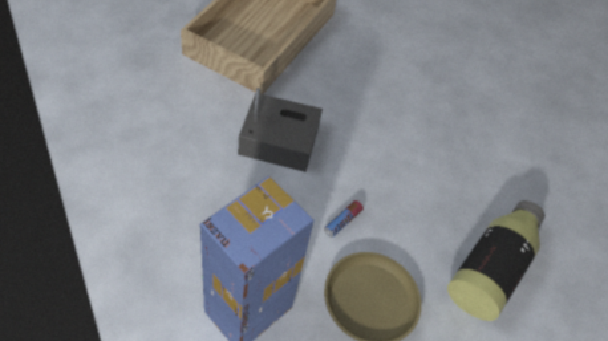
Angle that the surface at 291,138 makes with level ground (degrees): 0
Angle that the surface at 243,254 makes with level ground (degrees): 0
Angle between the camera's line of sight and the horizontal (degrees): 55
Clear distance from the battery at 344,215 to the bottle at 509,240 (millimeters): 114
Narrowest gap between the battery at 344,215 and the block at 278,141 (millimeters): 64
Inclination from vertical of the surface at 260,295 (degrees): 0
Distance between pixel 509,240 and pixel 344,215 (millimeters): 163
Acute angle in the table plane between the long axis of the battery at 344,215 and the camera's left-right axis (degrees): 47
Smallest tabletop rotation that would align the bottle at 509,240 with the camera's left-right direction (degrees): 52
